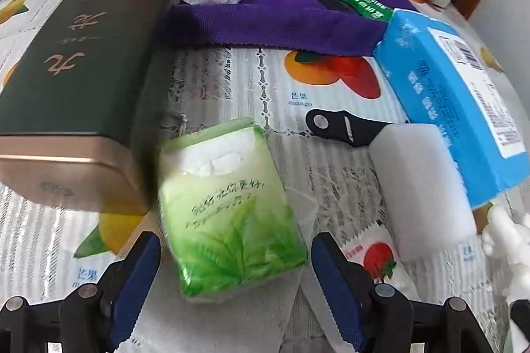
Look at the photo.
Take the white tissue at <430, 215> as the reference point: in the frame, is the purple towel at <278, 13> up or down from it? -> up
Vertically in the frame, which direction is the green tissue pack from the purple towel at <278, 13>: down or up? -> down
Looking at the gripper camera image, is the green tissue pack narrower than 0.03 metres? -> no
